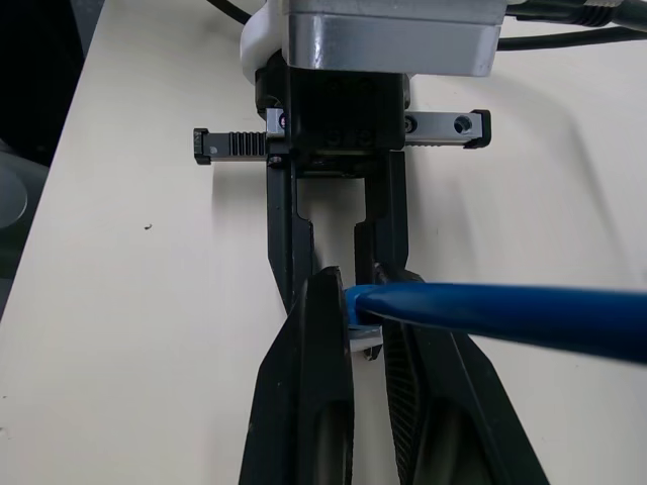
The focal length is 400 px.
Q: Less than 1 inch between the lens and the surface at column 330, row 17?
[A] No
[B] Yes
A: A
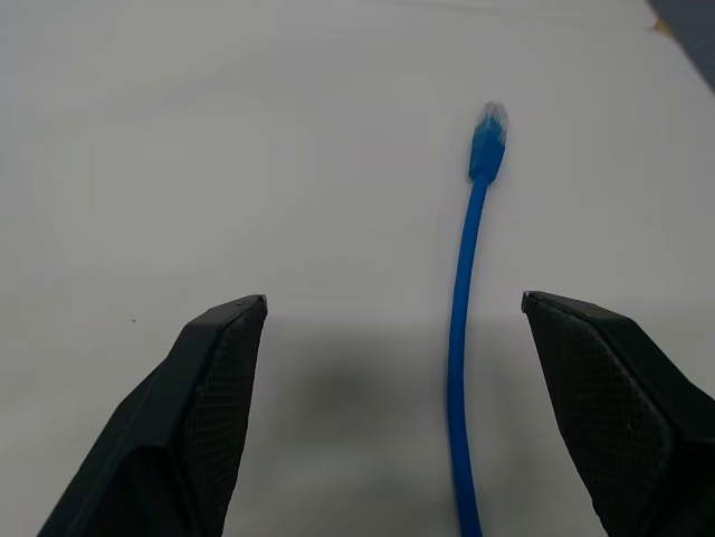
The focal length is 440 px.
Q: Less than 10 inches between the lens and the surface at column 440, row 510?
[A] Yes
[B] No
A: A
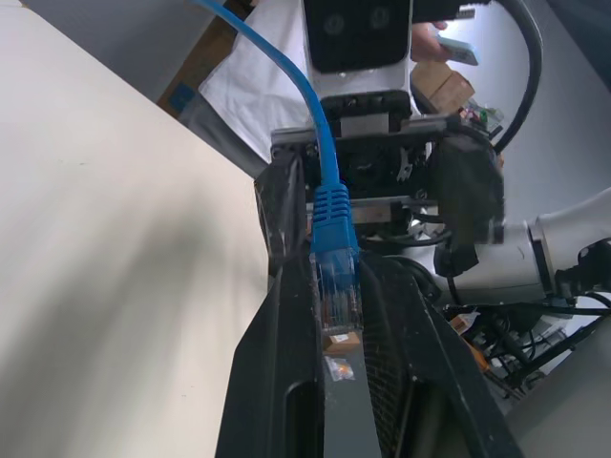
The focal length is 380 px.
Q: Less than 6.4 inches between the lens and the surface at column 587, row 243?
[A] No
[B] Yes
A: A
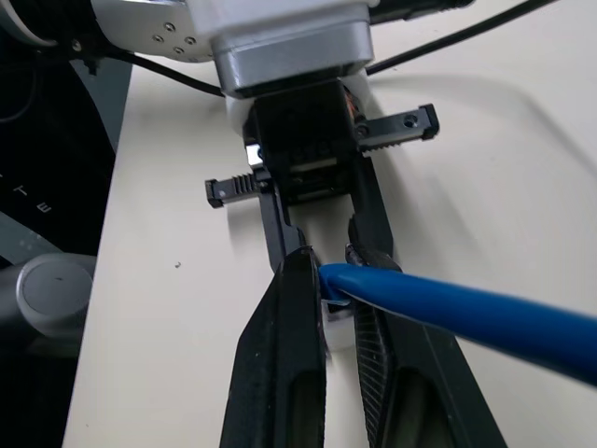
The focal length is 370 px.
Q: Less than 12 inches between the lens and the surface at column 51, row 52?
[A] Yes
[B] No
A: A
